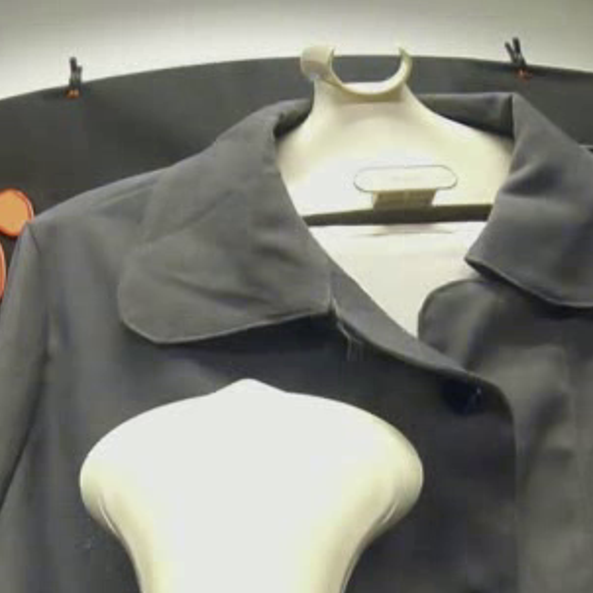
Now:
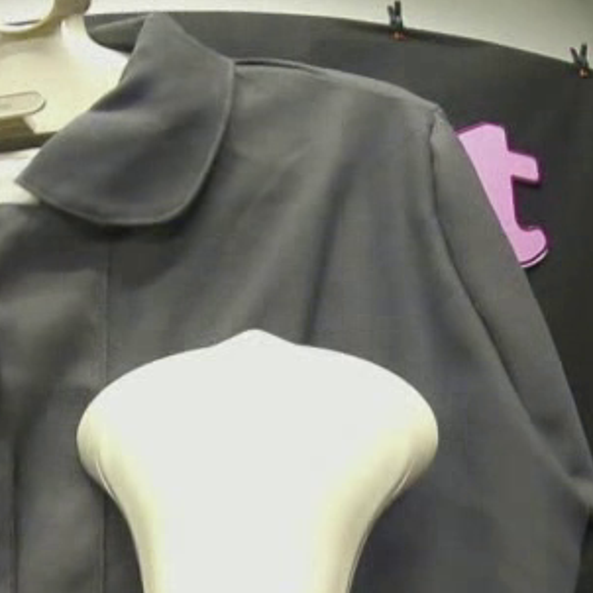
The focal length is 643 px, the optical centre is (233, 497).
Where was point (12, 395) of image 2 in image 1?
[519, 459]
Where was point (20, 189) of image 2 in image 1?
[471, 266]
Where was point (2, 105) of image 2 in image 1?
[414, 175]
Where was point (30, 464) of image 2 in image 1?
[527, 520]
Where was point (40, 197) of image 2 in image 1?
[500, 276]
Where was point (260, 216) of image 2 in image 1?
out of view
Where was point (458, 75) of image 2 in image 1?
[584, 109]
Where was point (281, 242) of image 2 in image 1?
out of view
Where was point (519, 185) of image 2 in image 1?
out of view
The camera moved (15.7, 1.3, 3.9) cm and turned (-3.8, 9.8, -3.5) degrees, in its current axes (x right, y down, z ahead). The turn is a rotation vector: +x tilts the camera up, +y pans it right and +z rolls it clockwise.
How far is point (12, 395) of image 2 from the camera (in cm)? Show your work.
In image 1: (519, 459)
Lens distortion: too large to triangulate
Estimated depth ≈ 22.6 cm
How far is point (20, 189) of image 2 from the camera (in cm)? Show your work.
In image 1: (471, 266)
Lens distortion: too large to triangulate
Estimated depth ≈ 22.9 cm
